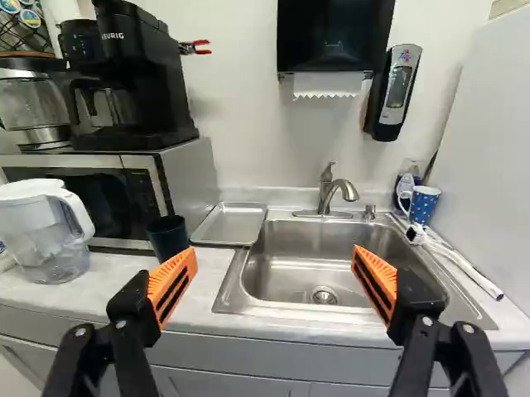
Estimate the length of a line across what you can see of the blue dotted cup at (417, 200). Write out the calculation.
Physical size ≈ 13.8 cm
Edges: (409, 219), (424, 186)
Size in the image = √((424 − 409)² + (219 − 186)²) = 36 px
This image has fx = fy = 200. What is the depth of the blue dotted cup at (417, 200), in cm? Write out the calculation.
Depth = focal length × physical size / size in the image = 200 × 13.8 / 36 = 76.7 cm
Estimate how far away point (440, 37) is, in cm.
63.5
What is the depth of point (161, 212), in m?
0.548
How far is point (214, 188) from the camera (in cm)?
88.1
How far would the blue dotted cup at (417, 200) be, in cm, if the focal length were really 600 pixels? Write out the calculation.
Depth = focal length × physical size / size in the image = 600 × 13.8 / 36 = 230.0 cm
